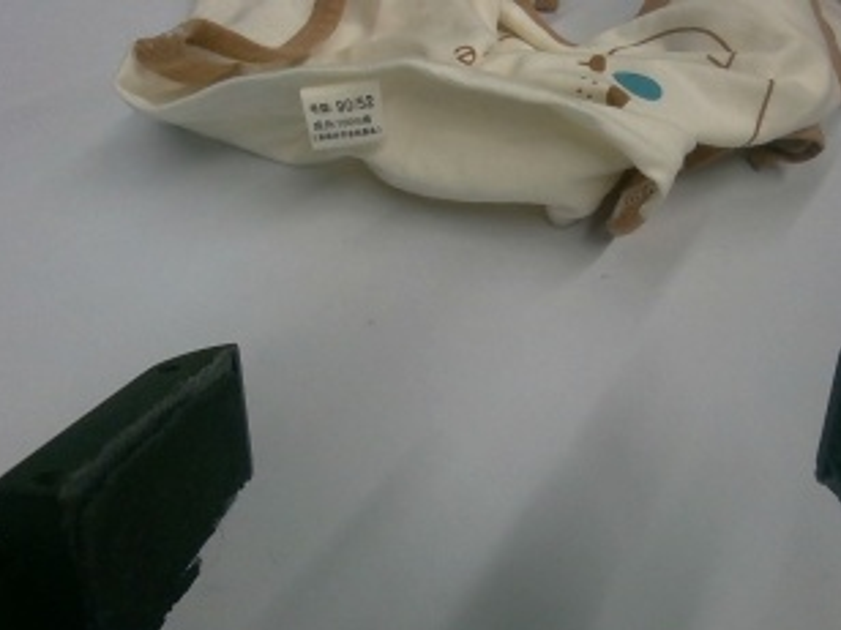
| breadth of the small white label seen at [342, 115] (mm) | 20 |
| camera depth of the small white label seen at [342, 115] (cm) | 16.5 |
